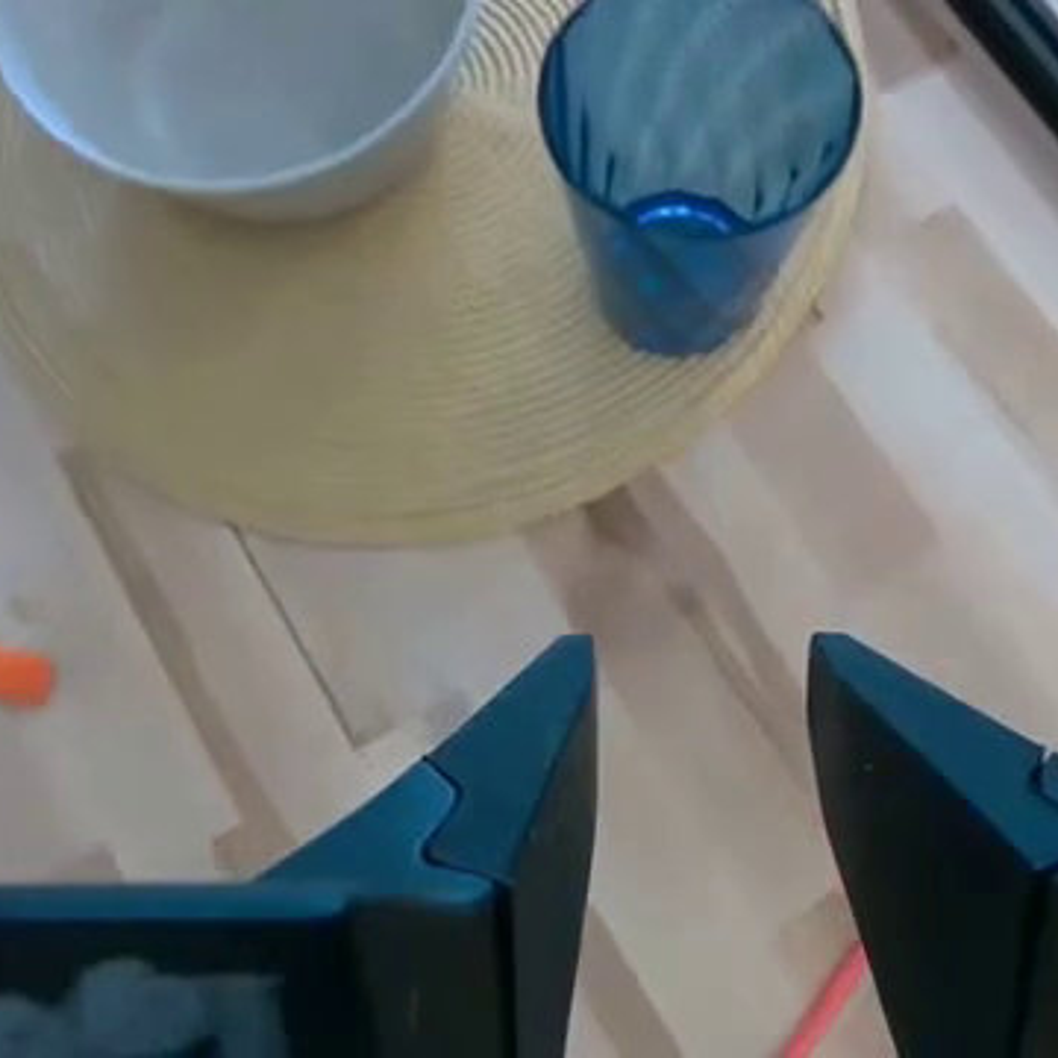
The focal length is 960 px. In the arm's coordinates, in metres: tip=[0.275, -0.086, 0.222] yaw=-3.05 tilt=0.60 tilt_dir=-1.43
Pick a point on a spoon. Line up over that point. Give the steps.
Spoon: at (7, 674)
Where the gripper would land: (689, 740)
Gap right in the image ≈ -0.242 m
Gap up in the image ≈ 0.020 m
Image right, in the arm's axes = (cos(yaw), sin(yaw)) = (cos(-3.05), sin(-3.05)) = (-0.996, -0.091)
Image up, in the arm's axes = (-sin(yaw), cos(yaw)) = (0.091, -0.996)
Move = gap right * image right + gap up * image up = -0.242 * (-0.996, -0.091) + 0.020 * (0.091, -0.996) = (0.243, 0.002) m
Goal = tip + move = (0.275, -0.086) + (0.243, 0.002) = (0.518, -0.084) m
Distance to move = sqrt(0.243^2 + 0.002^2) = 0.243 m
Lined up already (within 0.02 m)? 0.243 >= 0.02, so no
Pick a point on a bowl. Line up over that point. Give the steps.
Bowl: at (257, 104)
Where the gripper would land: (689, 740)
Gap right in the image ≈ -0.174 m
Gap up in the image ≈ 0.251 m
Image right, in the arm's axes = (cos(yaw), sin(yaw)) = (cos(-3.05), sin(-3.05)) = (-0.996, -0.091)
Image up, in the arm's axes = (-sin(yaw), cos(yaw)) = (0.091, -0.996)
Move = gap right * image right + gap up * image up = -0.174 * (-0.996, -0.091) + 0.251 * (0.091, -0.996) = (0.196, -0.234) m
Goal = tip + move = (0.275, -0.086) + (0.196, -0.234) = (0.471, -0.320) m
Distance to move = sqrt(0.196^2 + (-0.234)^2) = 0.305 m
Lined up already (within 0.02 m)? 0.305 >= 0.02, so no
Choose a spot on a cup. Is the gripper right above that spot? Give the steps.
Cup: at (700, 89)
Where the gripper would land: (689, 740)
Gap right in the image ≈ 0.004 m
Gap up in the image ≈ 0.206 m
Image right, in the arm's axes = (cos(yaw), sin(yaw)) = (cos(-3.05), sin(-3.05)) = (-0.996, -0.091)
Image up, in the arm's axes = (-sin(yaw), cos(yaw)) = (0.091, -0.996)
Move = gap right * image right + gap up * image up = 0.004 * (-0.996, -0.091) + 0.206 * (0.091, -0.996) = (0.015, -0.206) m
Goal = tip + move = (0.275, -0.086) + (0.015, -0.206) = (0.290, -0.292) m
Distance to move = sqrt(0.015^2 + (-0.206)^2) = 0.207 m
Lined up (within 0.02 m)? 0.207 >= 0.02, so no
